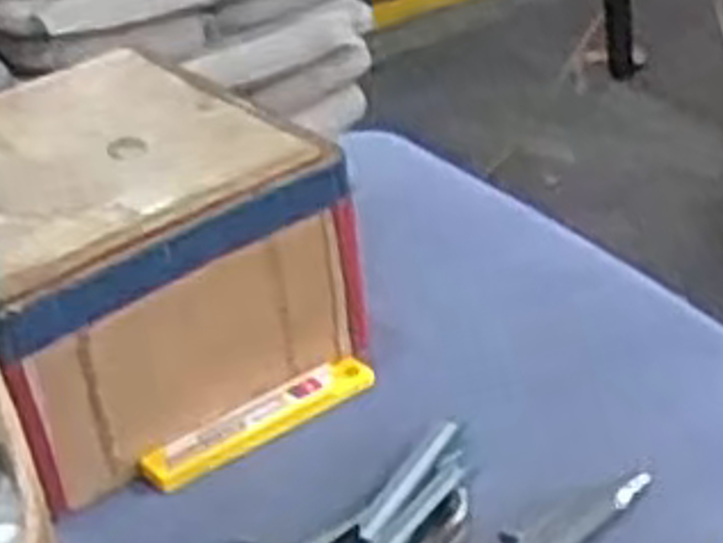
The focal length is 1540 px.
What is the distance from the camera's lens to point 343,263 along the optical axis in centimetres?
83.4

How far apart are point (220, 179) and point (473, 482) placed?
0.198 m

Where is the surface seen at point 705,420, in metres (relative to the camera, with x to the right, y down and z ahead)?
(0.176, 0.076, 0.781)

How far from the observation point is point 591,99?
9.624 ft

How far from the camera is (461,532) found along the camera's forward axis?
708 mm

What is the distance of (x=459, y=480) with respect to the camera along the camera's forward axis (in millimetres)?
745

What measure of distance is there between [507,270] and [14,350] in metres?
0.322

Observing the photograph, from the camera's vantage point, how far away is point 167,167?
0.810 m

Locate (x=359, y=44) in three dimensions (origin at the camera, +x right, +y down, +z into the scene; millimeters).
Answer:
(-2, -265, 1841)

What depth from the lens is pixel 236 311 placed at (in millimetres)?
793

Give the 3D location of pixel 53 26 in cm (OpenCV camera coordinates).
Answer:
(-33.0, -26.2, 169.6)

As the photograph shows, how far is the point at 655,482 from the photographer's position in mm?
730

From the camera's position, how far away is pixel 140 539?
2.399 ft

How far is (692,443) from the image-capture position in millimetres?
761

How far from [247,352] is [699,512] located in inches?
9.67
